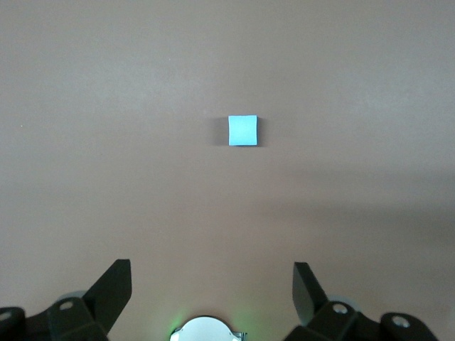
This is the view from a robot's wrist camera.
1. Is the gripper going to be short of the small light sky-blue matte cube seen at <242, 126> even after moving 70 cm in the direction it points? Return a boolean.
False
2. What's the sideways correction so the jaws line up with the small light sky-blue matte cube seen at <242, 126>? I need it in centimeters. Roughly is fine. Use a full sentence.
I need to move sideways to line up with the small light sky-blue matte cube seen at <242, 126>, and the move is 4 cm to the right.
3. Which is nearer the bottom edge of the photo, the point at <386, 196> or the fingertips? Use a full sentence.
The fingertips are nearer the bottom of the photo than the point at <386, 196>.
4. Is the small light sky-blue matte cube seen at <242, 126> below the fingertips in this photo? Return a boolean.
False.
